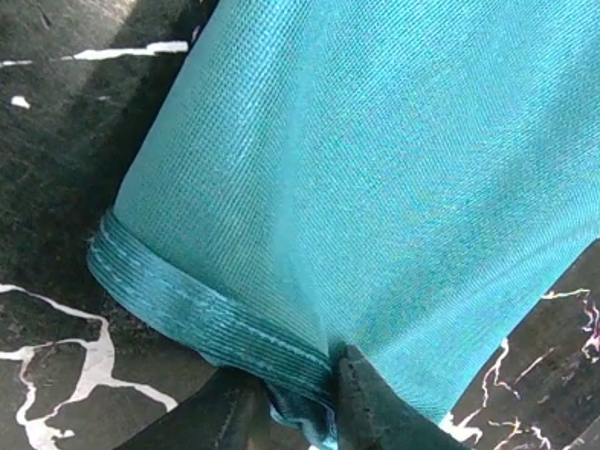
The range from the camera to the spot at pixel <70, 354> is 4.9 inches.
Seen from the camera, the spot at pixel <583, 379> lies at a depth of 9.3 inches.
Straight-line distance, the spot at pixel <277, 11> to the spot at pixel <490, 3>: 1.4 inches.
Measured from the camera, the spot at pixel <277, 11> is 4.0 inches away.
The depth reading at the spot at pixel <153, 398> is 5.6 inches.
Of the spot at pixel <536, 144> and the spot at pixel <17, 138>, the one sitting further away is the spot at pixel <536, 144>.
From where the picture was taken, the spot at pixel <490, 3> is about 4.4 inches away.
